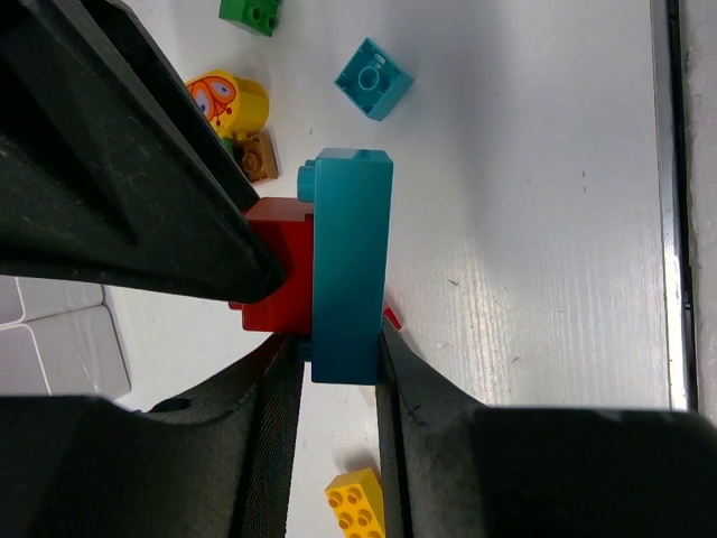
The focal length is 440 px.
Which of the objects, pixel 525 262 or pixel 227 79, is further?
pixel 227 79

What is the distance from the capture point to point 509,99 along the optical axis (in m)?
0.238

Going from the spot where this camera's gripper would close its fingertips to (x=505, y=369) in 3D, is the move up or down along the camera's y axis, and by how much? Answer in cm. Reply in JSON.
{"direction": "down", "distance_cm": 4.1}

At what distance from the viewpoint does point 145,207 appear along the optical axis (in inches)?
3.80

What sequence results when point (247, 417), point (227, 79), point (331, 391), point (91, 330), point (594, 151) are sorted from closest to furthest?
point (247, 417)
point (594, 151)
point (227, 79)
point (331, 391)
point (91, 330)

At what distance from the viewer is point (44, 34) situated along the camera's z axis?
0.074 metres

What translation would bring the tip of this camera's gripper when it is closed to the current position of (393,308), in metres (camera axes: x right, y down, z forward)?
(0.030, 0.007, 0.140)

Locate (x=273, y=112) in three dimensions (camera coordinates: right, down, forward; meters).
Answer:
(-0.058, -0.111, 0.306)

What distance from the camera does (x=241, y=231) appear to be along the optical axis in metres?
0.105

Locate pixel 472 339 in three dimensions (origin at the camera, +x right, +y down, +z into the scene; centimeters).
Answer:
(7.1, 4.1, 26.9)

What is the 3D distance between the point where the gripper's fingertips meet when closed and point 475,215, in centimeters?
14.0

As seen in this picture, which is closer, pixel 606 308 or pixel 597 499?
pixel 597 499

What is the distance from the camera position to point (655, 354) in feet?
0.745

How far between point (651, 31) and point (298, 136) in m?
0.204

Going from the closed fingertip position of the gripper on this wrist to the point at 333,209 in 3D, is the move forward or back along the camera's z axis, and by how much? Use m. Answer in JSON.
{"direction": "back", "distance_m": 0.040}

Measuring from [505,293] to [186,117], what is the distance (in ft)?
0.643

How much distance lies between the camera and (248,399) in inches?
3.10

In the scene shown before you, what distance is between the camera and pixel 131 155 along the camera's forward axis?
0.090 m

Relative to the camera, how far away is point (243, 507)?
0.073 meters

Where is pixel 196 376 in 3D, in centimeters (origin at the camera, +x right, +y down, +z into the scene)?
(-14.1, 9.2, 38.4)

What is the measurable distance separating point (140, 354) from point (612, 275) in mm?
395

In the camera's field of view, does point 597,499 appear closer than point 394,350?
Yes

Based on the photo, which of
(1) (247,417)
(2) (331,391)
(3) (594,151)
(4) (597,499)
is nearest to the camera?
(4) (597,499)

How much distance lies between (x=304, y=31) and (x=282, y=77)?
0.032 metres

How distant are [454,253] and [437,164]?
0.055 metres

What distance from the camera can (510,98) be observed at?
23.8 centimetres
